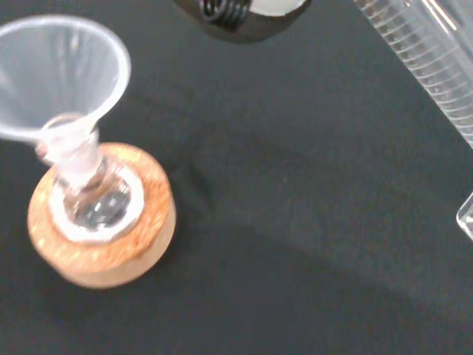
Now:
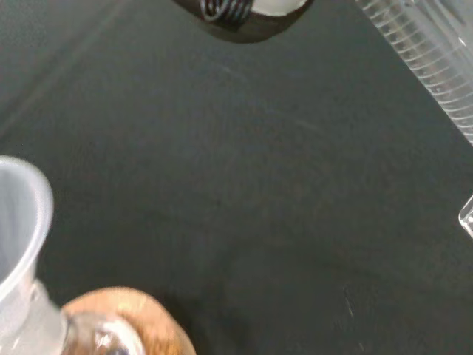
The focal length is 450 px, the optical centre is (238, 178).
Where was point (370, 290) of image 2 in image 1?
[302, 165]
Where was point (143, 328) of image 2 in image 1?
[140, 171]
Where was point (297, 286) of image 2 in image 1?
[250, 159]
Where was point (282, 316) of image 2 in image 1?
[238, 178]
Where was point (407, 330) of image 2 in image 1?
[324, 192]
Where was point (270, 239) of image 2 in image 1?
[232, 124]
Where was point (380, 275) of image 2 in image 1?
[311, 156]
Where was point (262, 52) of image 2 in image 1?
out of view
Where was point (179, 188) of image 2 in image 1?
[157, 75]
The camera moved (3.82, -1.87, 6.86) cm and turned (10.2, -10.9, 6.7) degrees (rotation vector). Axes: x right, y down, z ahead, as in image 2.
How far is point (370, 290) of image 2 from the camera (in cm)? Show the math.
In image 1: (302, 165)
Lens distortion: small
Without the rotation = (302, 165) rotated by (-10.2, 10.9, -6.7) degrees = (397, 234)
Disparity in y = 234 - 290 = -56 px
Pixels from centre = 234 - 178 = 56 px
Depth = (focal length × move down - pixels from centre × move ahead) / disparity = (450 × (-1.87) - 56 × 6.86) / (-56) = (-841.5 - 384.16) / (-56) = -1225.66 / (-56) = 21.9 cm
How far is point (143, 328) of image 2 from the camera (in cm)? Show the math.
In image 1: (140, 171)
Lens distortion: small
Without the rotation = (140, 171) rotated by (-10.2, 10.9, -6.7) degrees = (231, 258)
Disparity in x = 231 - 143 = 88 px
Pixels from centre = 231 - 238 = -7 px
Depth = (focal length × move right - pixels from centre × move ahead) / disparity = (450 × 3.82 - (-7) × 6.86) / 88 = (1719 - (-48.02)) / 88 = 1767.02 / 88 = 20.1 cm
